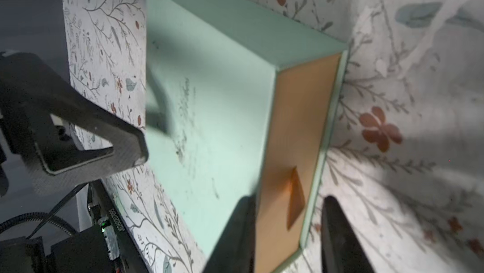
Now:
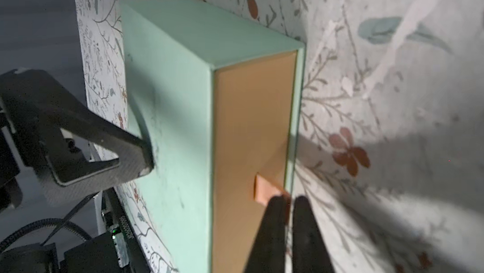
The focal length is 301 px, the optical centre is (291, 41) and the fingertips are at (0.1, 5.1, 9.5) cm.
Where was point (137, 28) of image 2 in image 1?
[163, 13]
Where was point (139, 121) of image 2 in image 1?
[160, 106]
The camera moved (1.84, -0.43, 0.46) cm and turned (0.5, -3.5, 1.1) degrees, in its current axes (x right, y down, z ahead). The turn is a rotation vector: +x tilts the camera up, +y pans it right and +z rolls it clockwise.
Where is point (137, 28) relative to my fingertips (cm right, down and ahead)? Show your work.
In image 1: (163, 13)
Lens distortion: small
Without the rotation = (163, 13) rotated by (-0.5, 3.5, -1.1) degrees = (184, 19)
Shift in x = 184 − 137 = 47 px
Pixels from centre = 184 − 291 = -107 px
Depth = (focal length × move right − pixels from centre × move ahead) / shift = (301 × 1.84 − (-107) × 0.46) / 47 = (553.84 − (-49.22)) / 47 = 603.06 / 47 = 12.8 cm
Right of the camera = (x − centre x) × depth / focal length = (137 − 291) × 12.8 / 301 = -6.5 cm
Down from the camera = (y − centre y) × depth / focal length = (28 − 41) × 12.8 / 301 = -0.6 cm
From the fingertips = (right, down, depth) − fingertips = (-6.5, -0.6, 12.8) − (0.1, 5.1, 9.5) = (-6.6, -5.7, 3.3) cm
Between the fingers? no
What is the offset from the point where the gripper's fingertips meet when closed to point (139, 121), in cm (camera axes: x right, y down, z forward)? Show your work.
In image 1: (160, 106)
Lens distortion: small
Without the rotation = (160, 106) rotated by (-0.5, 3.5, -1.1) degrees = (182, 109)
Shift in x = 182 − 139 = 43 px
Pixels from centre = 182 − 291 = -109 px
Depth = (focal length × move right − pixels from centre × move ahead) / shift = (301 × 1.84 − (-109) × 0.46) / 43 = (553.84 − (-50.14)) / 43 = 603.98 / 43 = 14.0 cm
Right of the camera ≈ -7.1 cm
Down from the camera ≈ 3.4 cm
From the fingertips = (right, down, depth) − fingertips = (-7.1, 3.4, 14.0) − (0.1, 5.1, 9.5) = (-7.2, -1.7, 4.5) cm
Between the fingers? no
